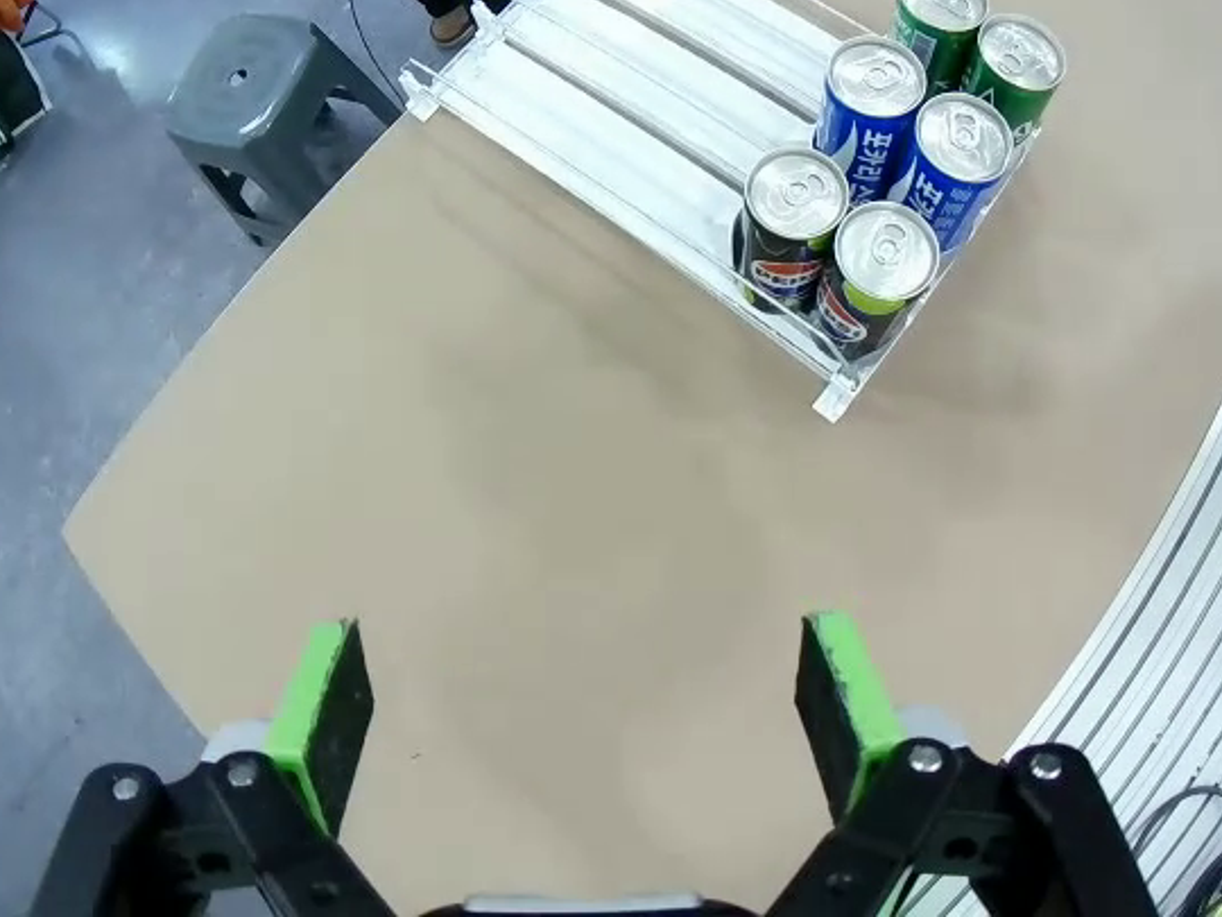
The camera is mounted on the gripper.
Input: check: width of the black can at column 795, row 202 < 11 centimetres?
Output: yep
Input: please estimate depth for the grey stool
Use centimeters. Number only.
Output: 120
